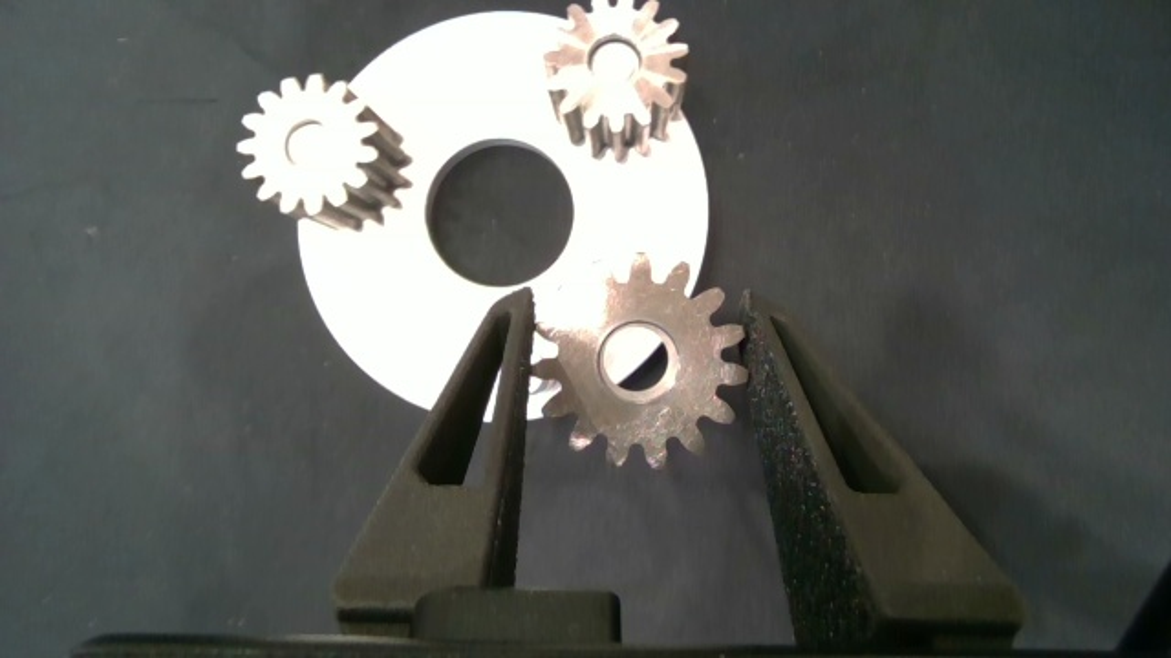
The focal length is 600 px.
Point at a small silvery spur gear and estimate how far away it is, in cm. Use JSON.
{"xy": [322, 147], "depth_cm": 17.8}
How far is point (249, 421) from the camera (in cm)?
20.8
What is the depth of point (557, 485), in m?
0.205
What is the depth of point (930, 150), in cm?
20.2
